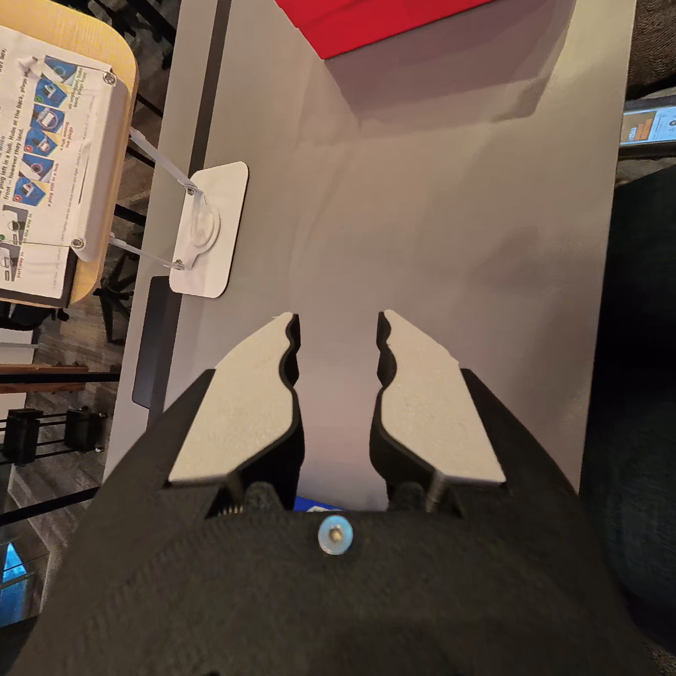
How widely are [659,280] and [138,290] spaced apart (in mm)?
785

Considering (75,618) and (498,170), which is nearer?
(75,618)

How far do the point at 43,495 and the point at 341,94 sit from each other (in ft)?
12.433

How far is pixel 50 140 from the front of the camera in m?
0.319

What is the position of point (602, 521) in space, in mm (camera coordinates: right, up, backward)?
(215, -149, -231)

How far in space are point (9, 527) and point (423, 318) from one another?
4580 mm

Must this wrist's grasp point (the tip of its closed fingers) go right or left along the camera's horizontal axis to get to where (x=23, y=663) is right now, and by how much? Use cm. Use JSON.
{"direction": "left", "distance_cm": 4.4}

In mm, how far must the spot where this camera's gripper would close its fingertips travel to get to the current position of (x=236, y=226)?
386

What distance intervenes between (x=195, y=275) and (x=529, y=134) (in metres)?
0.490

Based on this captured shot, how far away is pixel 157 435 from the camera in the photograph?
7.1cm

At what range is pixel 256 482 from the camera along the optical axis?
6.0 cm

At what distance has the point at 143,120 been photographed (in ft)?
7.455

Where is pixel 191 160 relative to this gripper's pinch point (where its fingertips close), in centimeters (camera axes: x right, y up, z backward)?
(-28.2, 33.1, -40.3)

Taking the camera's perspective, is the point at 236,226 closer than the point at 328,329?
No

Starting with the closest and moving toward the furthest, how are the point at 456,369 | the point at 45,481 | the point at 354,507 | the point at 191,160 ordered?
the point at 456,369 → the point at 354,507 → the point at 191,160 → the point at 45,481

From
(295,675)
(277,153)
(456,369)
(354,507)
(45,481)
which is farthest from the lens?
(45,481)

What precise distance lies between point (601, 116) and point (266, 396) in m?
0.343

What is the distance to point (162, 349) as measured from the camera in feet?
1.749

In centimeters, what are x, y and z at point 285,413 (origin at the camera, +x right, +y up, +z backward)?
(-1.4, -2.0, -7.6)

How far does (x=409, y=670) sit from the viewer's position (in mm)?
36

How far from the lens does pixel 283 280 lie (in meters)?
0.395

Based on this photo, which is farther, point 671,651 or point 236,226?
point 236,226

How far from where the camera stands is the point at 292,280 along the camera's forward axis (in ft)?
1.266

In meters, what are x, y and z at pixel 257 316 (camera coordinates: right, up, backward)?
(-0.117, 0.032, -0.413)

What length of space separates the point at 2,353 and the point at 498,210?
14.032 feet

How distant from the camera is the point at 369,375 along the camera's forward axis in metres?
0.315

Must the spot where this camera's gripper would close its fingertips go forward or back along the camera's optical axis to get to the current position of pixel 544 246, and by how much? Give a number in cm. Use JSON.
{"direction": "forward", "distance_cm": 10.1}
